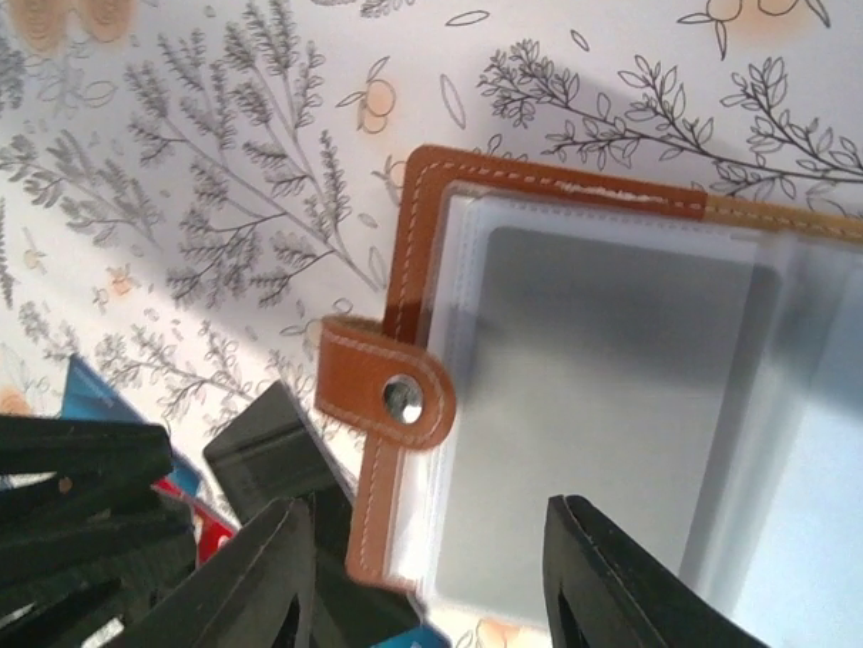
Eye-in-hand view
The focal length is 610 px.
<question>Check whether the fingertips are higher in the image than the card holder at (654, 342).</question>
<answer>No.</answer>
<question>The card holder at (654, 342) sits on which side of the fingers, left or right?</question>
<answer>Hmm, right.</answer>
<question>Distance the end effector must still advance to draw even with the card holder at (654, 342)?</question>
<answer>31mm or so.</answer>
